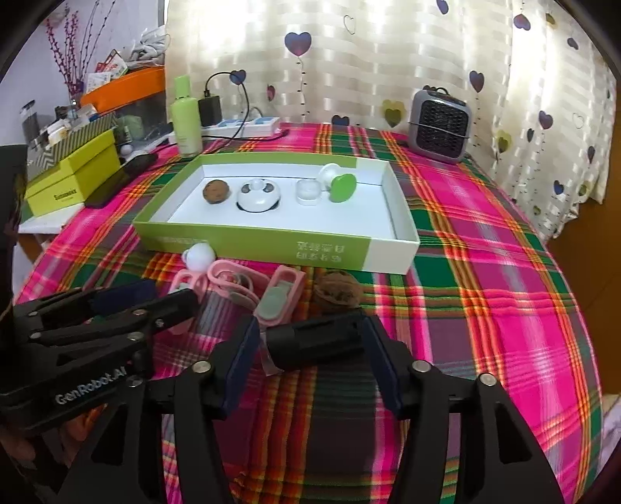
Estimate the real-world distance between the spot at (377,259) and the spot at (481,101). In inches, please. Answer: around 24.2 in
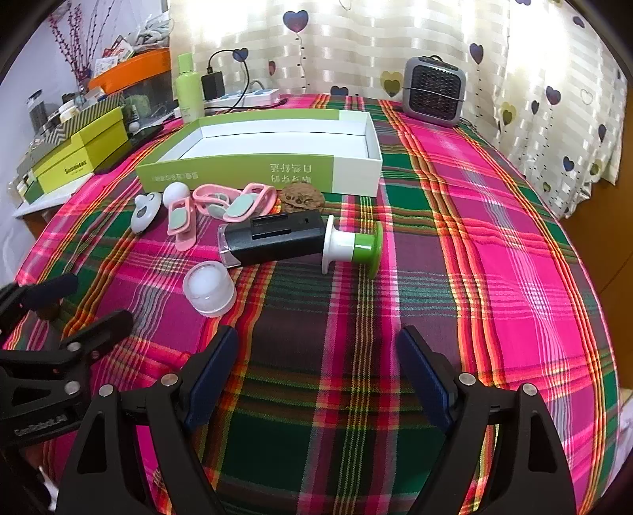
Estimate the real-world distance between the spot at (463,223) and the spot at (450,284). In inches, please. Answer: around 2.9 in
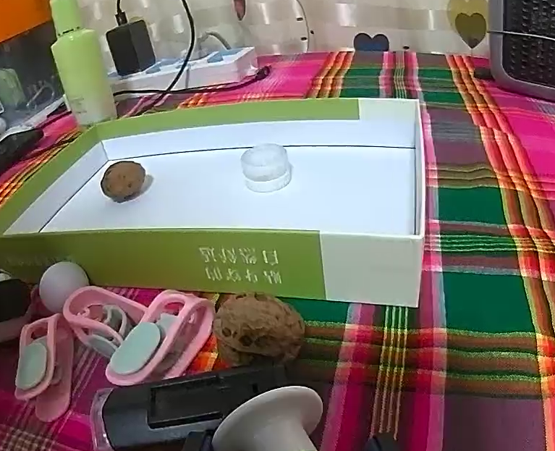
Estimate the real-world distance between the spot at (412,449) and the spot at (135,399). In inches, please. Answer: around 3.5 in
